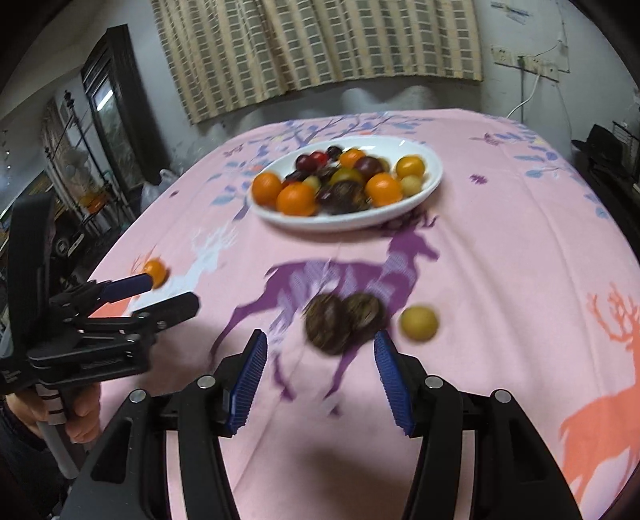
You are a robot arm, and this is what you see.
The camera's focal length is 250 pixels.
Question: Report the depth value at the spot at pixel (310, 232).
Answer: Looks like 10.5 inches.

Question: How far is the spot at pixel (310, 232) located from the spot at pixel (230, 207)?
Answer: 6.9 inches

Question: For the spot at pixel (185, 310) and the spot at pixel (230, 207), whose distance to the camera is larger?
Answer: The spot at pixel (230, 207) is deeper.

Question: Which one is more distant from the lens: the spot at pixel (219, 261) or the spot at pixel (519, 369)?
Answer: The spot at pixel (219, 261) is further away.

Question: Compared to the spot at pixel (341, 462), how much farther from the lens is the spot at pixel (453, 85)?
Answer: That's about 22.0 inches.

